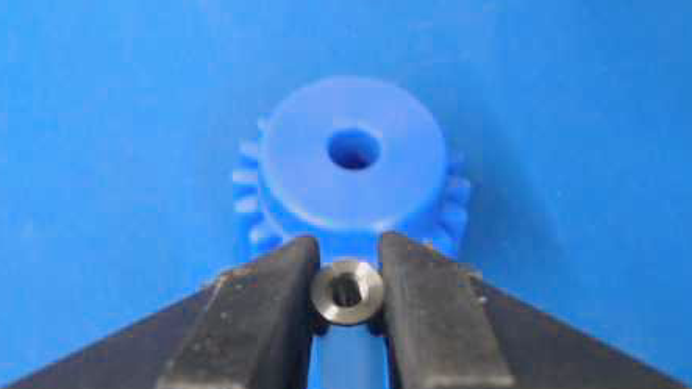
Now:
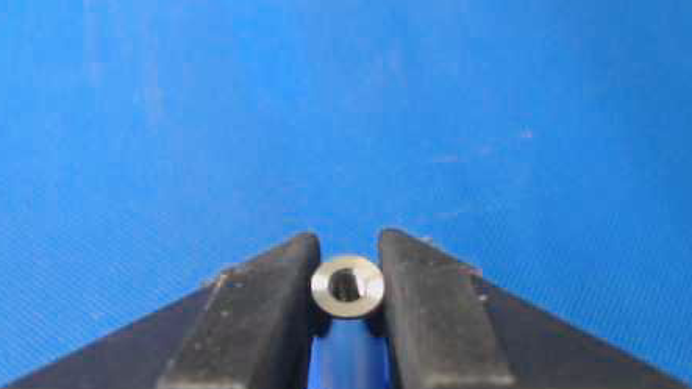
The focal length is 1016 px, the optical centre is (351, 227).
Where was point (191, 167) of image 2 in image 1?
[231, 36]
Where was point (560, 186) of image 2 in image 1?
[514, 41]
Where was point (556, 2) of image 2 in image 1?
out of view
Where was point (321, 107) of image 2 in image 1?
out of view
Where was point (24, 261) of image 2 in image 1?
[110, 102]
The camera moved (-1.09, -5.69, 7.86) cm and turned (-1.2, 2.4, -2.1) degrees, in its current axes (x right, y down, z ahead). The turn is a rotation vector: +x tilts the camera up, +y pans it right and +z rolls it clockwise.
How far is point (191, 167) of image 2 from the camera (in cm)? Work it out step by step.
In image 1: (231, 36)
Lens distortion: small
Without the rotation = (231, 36) rotated by (1.2, -2.4, 2.1) degrees = (195, 8)
Parallax in y = 8 − 167 = -159 px
Pixels from centre = 8 − 227 = -219 px
Depth = (focal length × move down − pixels from centre × move ahead) ÷ parallax = (1016 × (-5.69) − (-219) × 7.86) ÷ (-159) = (-5781.04 − (-1721.34)) ÷ (-159) = -4059.7 ÷ (-159) = 25.5 cm
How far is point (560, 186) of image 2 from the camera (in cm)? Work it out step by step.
In image 1: (514, 41)
Lens distortion: small
Without the rotation = (514, 41) rotated by (1.2, -2.4, 2.1) degrees = (478, 25)
Parallax in y = 25 − 186 = -161 px
Pixels from centre = 25 − 227 = -202 px
Depth = (focal length × move down − pixels from centre × move ahead) ÷ parallax = (1016 × (-5.69) − (-202) × 7.86) ÷ (-161) = (-5781.04 − (-1587.72)) ÷ (-161) = -4193.32 ÷ (-161) = 26.0 cm
